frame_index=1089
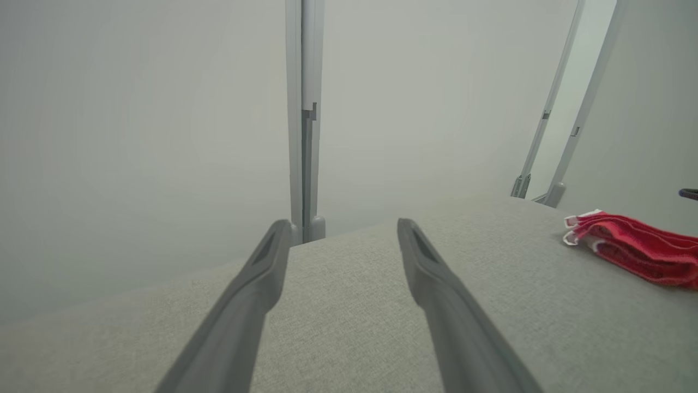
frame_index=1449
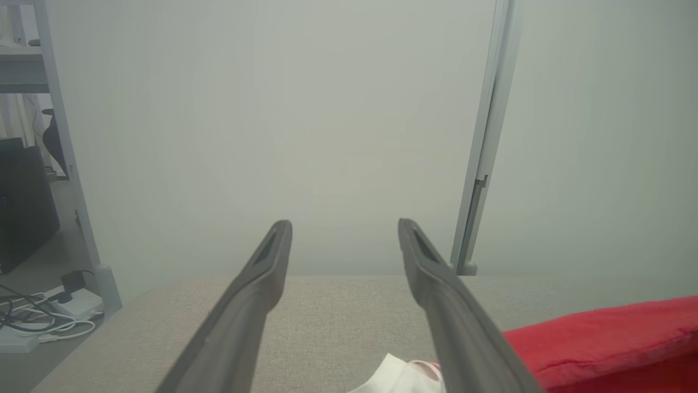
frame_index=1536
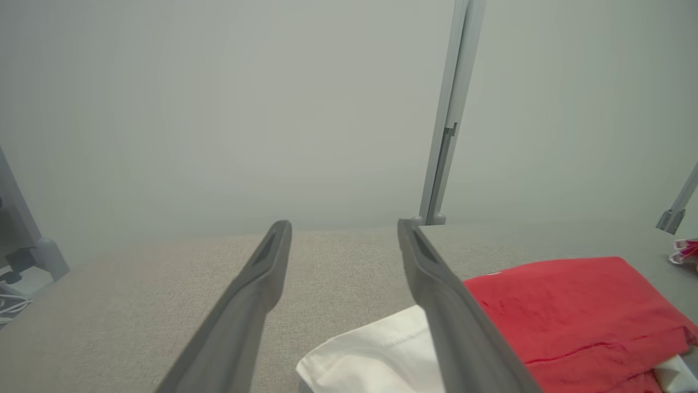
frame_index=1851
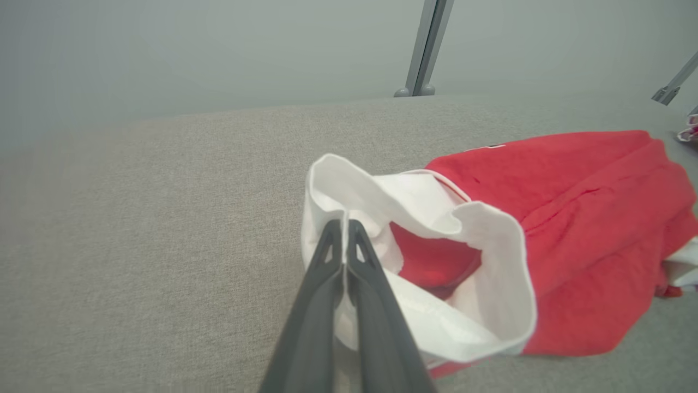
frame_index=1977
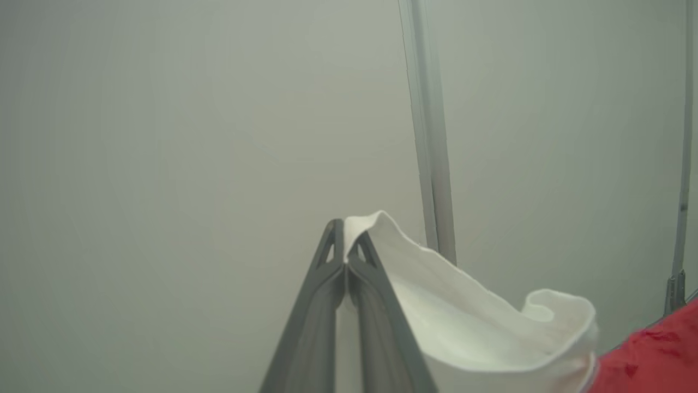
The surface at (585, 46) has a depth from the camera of 21.8 inches.
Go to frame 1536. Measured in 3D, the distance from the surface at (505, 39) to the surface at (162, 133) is 31.8 inches.
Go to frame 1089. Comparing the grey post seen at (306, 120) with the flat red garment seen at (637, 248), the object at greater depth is the grey post.
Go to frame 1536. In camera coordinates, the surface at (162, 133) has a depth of 22.3 inches.
